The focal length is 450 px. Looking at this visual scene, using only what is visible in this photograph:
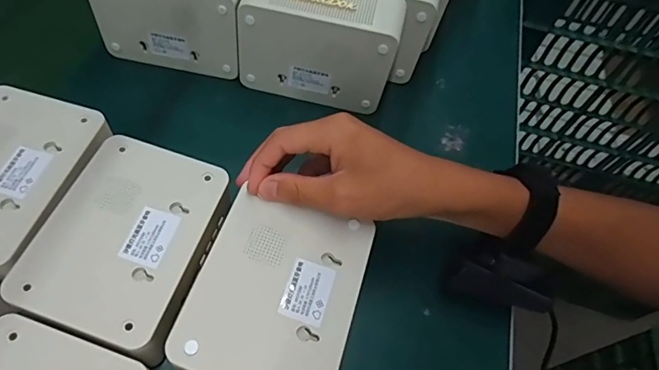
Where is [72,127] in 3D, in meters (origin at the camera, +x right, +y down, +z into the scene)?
(-0.200, -0.045, 0.332)

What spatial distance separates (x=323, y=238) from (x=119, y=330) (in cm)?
14.4

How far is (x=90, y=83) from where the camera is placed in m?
0.423

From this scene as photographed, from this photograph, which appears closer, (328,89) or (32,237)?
(32,237)

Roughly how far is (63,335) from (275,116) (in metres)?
0.265

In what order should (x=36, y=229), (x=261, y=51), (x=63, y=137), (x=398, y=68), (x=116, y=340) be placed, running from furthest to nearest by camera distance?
1. (x=398, y=68)
2. (x=261, y=51)
3. (x=63, y=137)
4. (x=36, y=229)
5. (x=116, y=340)

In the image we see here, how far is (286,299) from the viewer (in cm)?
29.2

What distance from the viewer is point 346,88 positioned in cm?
42.9

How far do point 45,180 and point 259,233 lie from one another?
160 millimetres

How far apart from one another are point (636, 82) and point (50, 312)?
73.0cm

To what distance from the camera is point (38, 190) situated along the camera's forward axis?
0.302 meters

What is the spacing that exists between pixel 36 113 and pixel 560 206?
39.3 cm

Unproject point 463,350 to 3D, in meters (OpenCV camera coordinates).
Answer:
(0.098, 0.123, 0.348)

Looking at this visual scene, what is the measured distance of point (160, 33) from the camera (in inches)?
16.14

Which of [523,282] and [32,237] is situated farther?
[523,282]

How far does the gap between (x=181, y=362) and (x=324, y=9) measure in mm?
285

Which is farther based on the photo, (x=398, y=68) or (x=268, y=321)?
(x=398, y=68)

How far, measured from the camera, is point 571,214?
0.328 m

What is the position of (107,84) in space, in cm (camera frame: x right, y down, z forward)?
(-22.2, -10.0, 42.7)

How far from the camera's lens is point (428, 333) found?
0.353 m

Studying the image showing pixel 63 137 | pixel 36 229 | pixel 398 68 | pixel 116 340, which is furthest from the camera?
pixel 398 68

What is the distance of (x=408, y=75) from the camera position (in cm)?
47.0

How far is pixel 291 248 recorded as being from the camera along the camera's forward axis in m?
0.310
